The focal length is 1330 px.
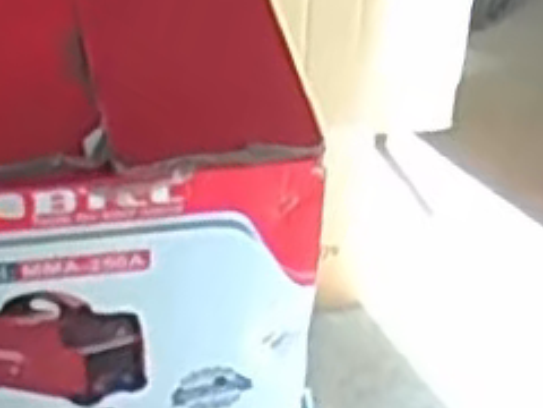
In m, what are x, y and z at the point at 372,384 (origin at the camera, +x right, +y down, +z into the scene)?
(0.099, 0.175, 1.315)

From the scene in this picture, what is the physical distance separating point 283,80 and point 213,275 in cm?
11.5

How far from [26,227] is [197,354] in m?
0.15

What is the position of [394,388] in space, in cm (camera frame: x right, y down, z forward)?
(11.9, 17.7, 129.7)

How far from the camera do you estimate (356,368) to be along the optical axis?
54.01 inches

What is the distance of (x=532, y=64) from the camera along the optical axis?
1.75 metres

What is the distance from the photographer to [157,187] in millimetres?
691

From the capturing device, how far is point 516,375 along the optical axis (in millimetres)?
1456

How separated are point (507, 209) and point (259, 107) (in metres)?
0.80

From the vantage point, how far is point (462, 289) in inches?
57.99

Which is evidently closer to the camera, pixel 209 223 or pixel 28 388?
pixel 209 223

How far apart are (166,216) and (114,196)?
0.099 ft

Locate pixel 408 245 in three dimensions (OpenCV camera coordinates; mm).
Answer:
(151, 46, 1473)

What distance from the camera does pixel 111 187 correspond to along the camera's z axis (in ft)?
2.25

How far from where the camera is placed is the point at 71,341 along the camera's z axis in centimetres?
76.3

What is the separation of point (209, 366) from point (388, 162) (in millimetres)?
725

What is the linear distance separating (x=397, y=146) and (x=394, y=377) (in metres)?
0.30

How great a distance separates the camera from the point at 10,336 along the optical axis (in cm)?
75.1

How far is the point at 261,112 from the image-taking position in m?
0.75
